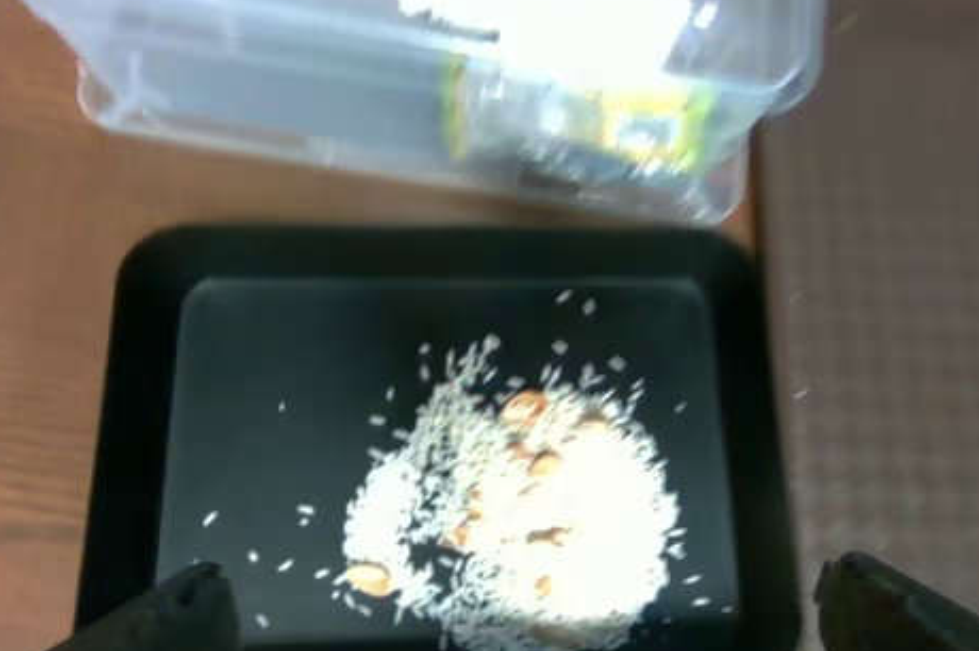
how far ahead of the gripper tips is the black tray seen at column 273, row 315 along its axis 22.1cm.
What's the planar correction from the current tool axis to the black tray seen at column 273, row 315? 11.4cm left; 5.4cm down.
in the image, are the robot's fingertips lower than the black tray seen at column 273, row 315 Yes.
